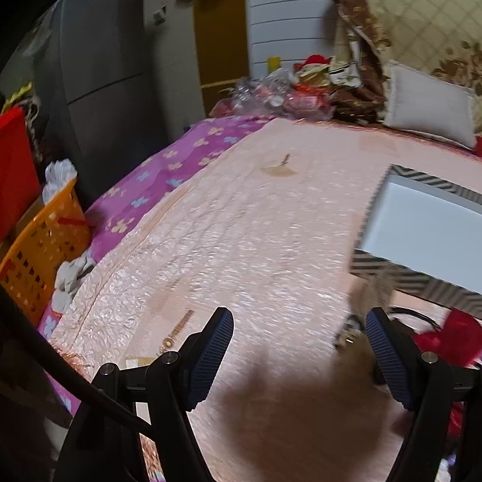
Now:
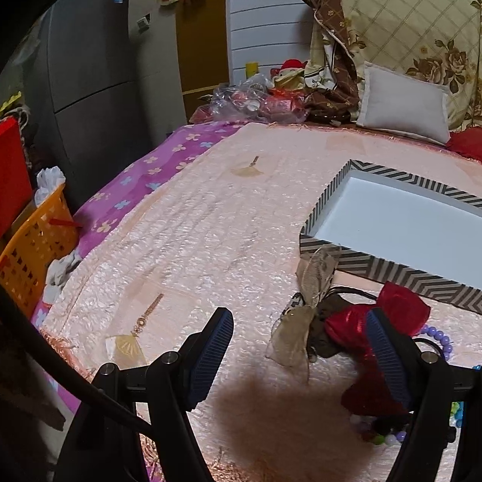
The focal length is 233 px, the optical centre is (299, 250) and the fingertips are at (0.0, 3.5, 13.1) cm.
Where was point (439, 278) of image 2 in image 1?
out of view
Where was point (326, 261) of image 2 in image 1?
[388, 282]
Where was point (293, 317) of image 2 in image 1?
[350, 344]
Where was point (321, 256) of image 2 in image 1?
[384, 277]
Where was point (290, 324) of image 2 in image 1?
[347, 352]
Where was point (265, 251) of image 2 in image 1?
[310, 264]
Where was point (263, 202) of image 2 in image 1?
[301, 207]
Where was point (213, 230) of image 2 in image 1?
[247, 236]
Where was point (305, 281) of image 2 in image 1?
[364, 304]
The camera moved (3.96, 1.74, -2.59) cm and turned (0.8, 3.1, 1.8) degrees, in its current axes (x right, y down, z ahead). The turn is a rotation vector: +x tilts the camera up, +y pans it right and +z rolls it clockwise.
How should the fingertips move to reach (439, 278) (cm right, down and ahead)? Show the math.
Same point in image 1: out of view, so can't triangulate
Depth by eye ≈ 19.7 cm
Right of the camera ≈ 13.7 cm
Down from the camera ≈ 2.7 cm
Offset = (right, down, depth) - fingertips = (13.7, 2.7, 19.7) - (0.0, 3.5, 13.1) = (13.7, -0.8, 6.6) cm
Between the fingers? no
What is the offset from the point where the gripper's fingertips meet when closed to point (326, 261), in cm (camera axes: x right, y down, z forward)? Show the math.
Same point in image 1: (388, 282)
Lens distortion: too large to triangulate
Depth by eye ≈ 21.3 cm
Right of the camera = (x - centre x) * depth / focal length = (326 - 299) * 21.3 / 233 = 2.5 cm
Down from the camera = (y - centre y) * depth / focal length = (261 - 250) * 21.3 / 233 = 1.0 cm
Offset = (right, down, depth) - fingertips = (2.5, 1.0, 21.3) - (0.0, 3.5, 13.1) = (2.5, -2.5, 8.2) cm
Between the fingers? no
